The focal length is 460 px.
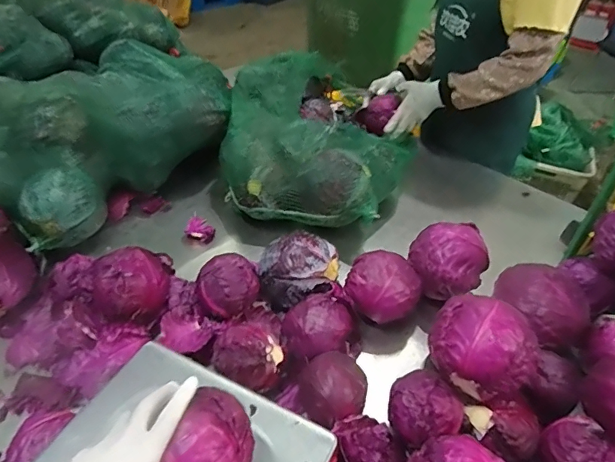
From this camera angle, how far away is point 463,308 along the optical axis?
24.39 inches

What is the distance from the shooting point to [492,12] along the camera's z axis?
112.6 cm

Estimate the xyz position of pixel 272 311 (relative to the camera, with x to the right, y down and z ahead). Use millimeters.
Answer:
(-62, 142, 812)

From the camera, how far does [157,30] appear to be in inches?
63.77

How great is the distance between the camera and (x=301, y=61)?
131.0 centimetres

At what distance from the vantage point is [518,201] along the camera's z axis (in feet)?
3.915

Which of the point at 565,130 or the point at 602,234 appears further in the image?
the point at 565,130

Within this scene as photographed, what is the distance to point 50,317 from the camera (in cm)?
77.4

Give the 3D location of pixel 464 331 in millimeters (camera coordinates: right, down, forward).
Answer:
(203, 130, 596)

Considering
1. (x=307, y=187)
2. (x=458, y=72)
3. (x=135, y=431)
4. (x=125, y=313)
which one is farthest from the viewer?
(x=458, y=72)

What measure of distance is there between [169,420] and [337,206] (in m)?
0.586

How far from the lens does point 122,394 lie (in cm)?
58.8

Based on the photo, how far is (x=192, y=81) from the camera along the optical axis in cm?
110.4

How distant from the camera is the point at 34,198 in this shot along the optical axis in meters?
0.841

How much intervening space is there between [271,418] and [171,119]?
69.4 centimetres

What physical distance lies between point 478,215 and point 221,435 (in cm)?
86.9

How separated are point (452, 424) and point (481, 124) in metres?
0.943

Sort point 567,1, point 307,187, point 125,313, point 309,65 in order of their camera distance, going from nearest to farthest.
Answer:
point 125,313 → point 307,187 → point 567,1 → point 309,65

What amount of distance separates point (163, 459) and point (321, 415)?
26.2 centimetres

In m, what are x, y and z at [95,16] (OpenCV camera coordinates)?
(-0.698, -0.705, 1.516)

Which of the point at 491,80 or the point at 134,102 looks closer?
the point at 134,102

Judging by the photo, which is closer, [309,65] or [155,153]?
[155,153]

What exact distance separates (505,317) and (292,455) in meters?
0.313
